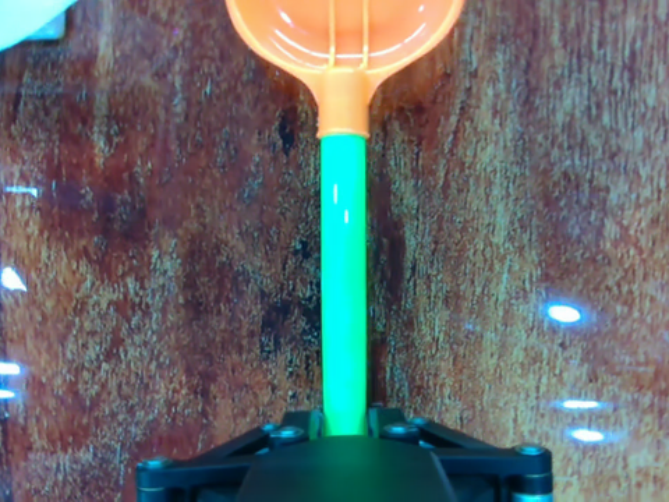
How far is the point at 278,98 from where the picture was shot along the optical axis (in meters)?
0.299

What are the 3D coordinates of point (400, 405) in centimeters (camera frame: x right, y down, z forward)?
(3.0, 7.0, 28.5)

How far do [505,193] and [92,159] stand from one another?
196 millimetres

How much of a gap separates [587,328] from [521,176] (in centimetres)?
7.4

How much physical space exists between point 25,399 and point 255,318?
0.118m

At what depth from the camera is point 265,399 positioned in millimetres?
292

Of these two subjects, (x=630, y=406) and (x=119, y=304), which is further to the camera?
(x=119, y=304)

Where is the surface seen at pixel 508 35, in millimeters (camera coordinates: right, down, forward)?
(79, -98, 287)

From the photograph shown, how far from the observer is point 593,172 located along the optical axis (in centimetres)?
28.1

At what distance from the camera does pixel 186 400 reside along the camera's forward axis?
0.296 meters

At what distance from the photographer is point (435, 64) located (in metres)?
0.291

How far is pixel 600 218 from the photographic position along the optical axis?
0.918 feet

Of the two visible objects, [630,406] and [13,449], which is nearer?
[630,406]

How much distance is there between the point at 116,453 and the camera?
0.298 meters

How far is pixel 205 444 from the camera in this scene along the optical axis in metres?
0.294

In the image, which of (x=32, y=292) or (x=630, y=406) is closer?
(x=630, y=406)

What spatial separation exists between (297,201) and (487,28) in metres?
0.117

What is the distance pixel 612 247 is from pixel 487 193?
0.060 metres

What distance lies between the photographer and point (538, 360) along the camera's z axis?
28.0 centimetres

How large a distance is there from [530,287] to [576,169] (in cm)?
5.7

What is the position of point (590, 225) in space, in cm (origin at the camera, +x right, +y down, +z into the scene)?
(11.4, -1.2, 28.0)
